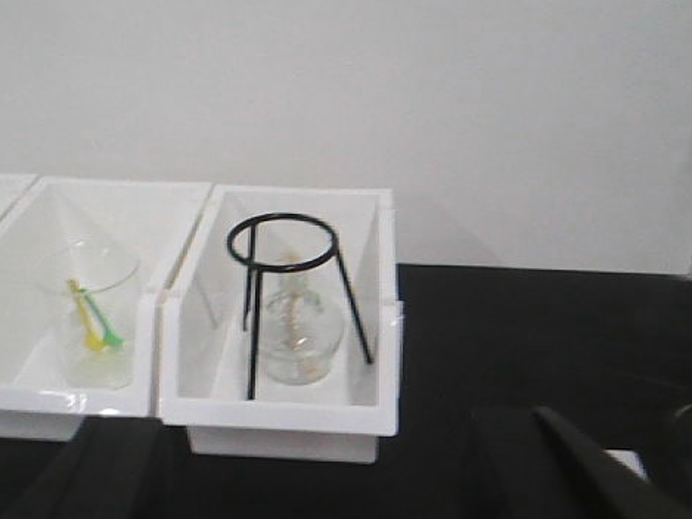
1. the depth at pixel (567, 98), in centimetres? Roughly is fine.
I'd estimate 64 centimetres.
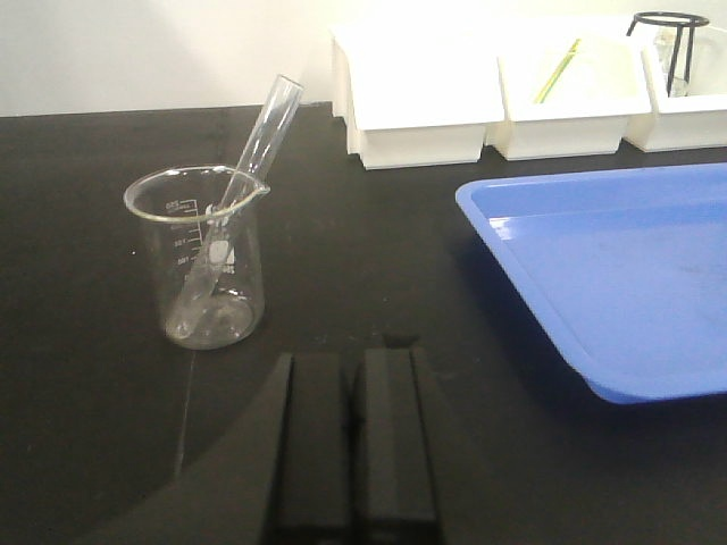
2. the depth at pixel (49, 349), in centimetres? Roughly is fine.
I'd estimate 36 centimetres.
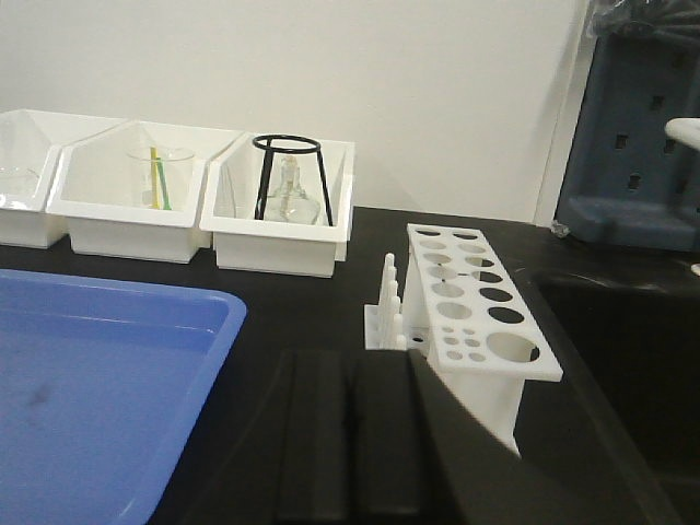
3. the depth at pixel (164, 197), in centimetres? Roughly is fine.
I'd estimate 66 centimetres.
